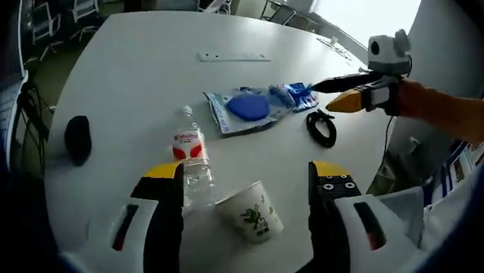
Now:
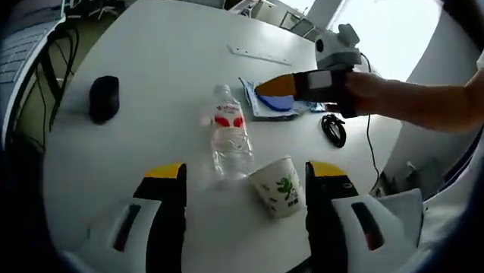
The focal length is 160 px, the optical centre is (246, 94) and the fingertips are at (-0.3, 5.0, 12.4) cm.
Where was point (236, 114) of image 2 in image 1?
[193, 143]
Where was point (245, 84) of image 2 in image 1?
[211, 97]
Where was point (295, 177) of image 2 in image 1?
[265, 204]
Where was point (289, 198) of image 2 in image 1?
[257, 227]
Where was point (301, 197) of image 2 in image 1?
[273, 224]
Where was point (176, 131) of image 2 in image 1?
[144, 163]
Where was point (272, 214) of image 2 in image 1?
[246, 239]
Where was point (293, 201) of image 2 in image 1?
[263, 230]
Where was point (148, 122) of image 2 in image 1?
[119, 156]
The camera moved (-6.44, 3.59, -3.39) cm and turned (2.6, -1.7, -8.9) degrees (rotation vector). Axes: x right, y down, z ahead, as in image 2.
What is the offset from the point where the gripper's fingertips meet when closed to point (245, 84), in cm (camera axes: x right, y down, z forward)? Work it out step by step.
In image 1: (211, 97)
Lens distortion: small
Corrected for the turn = (211, 97) rotated by (-2.6, 1.7, 8.9) degrees = (215, 99)
Disparity in x = 215 − 245 = -30 px
Pixels from centre = 215 − 246 = -31 px
Depth = (focal length × move right − pixels from centre × move ahead) / disparity = (160 × (-6.44) − (-31) × (-3.39)) / (-30) = (-1030.4 − 105.09) / (-30) = -1135.49 / (-30) = 37.8 cm
Right of the camera = (x − centre x) × depth / focal length = (245 − 246) × 37.8 / 160 = -0.2 cm
Down from the camera = (y − centre y) × depth / focal length = (84 − 94) × 37.8 / 160 = -2.4 cm
From the fingertips = (right, down, depth) − fingertips = (-0.2, -2.4, 37.8) − (-0.3, 5.0, 12.4) = (0.1, -7.4, 25.4) cm
Between the fingers? no
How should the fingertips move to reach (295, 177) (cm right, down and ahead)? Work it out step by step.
In image 1: (265, 204)
Lens distortion: too large to triangulate
Depth by eye ≈ 19.7 cm
Right of the camera ≈ 6.9 cm
Down from the camera ≈ 11.8 cm
From the fingertips = (right, down, depth) − fingertips = (6.9, 11.8, 19.7) − (-0.3, 5.0, 12.4) = (7.2, 6.8, 7.3) cm
Between the fingers? no
